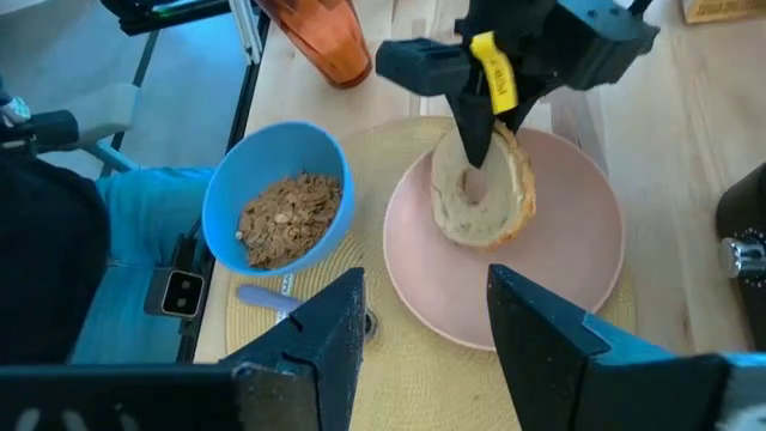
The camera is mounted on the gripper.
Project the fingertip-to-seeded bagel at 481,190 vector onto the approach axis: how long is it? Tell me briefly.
Estimated 21.8 centimeters.

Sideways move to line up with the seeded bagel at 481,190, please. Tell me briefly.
Approximately 6.5 centimeters to the right.

